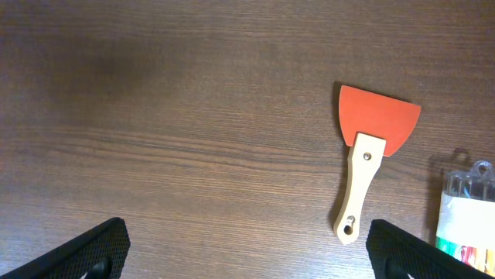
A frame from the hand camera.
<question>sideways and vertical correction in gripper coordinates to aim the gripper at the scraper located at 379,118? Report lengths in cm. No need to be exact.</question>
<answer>The alignment correction needed for the scraper located at 379,118 in the gripper's frame is 16 cm to the right and 3 cm down.</answer>
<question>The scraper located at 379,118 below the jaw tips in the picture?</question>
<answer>No.</answer>
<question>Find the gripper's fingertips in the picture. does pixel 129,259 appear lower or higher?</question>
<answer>Pixel 129,259 is lower in the picture.</answer>
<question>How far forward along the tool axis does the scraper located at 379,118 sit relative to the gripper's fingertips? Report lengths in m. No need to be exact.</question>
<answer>The along-axis distance from the fingertips to the scraper located at 379,118 works out to 0.21 m.</answer>
